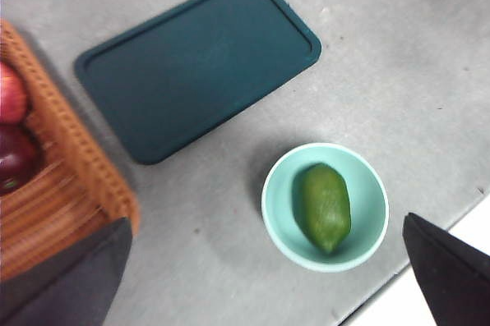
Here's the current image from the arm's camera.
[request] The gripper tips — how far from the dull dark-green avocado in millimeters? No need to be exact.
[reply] From the fingertips, the distance to the dull dark-green avocado comes to 246 mm.
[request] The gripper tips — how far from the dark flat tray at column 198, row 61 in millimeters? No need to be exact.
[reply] From the fingertips, the distance to the dark flat tray comes to 360 mm.
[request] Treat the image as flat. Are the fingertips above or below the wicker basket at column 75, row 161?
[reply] In the image, the fingertips are below the wicker basket at column 75, row 161.
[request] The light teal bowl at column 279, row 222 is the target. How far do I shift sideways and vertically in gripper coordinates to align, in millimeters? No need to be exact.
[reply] In gripper coordinates, pointing the fingers straight at the light teal bowl at column 279, row 222 calls for a shift of 9 mm right and 143 mm down.
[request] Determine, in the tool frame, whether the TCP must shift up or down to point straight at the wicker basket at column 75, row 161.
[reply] In gripper coordinates, pointing straight at the wicker basket at column 75, row 161 requires the gripper to move down.
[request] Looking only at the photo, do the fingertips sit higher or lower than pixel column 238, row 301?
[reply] In the photo, the fingertips appear higher than pixel column 238, row 301.
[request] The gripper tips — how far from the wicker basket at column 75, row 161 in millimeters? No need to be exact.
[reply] From the fingertips, the distance to the wicker basket comes to 303 mm.
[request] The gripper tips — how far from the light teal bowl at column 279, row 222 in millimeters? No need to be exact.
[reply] From the fingertips, the distance to the light teal bowl comes to 261 mm.
